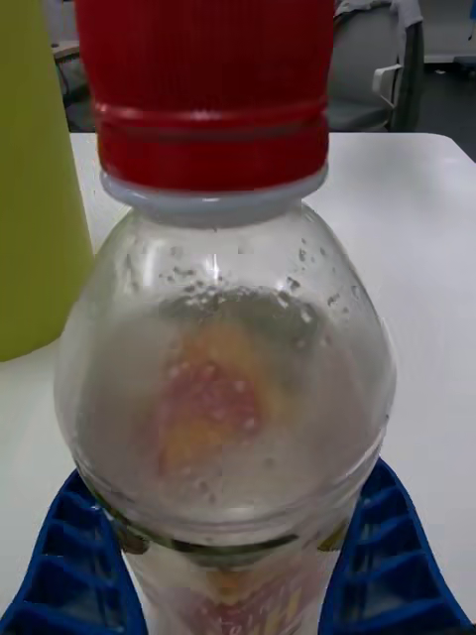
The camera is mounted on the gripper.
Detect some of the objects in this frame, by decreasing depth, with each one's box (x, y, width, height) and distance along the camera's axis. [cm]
1. gray office chair: [327, 4, 97, 128]; 224.1 cm
2. yellow-green cylinder: [0, 0, 92, 361]; 26.5 cm

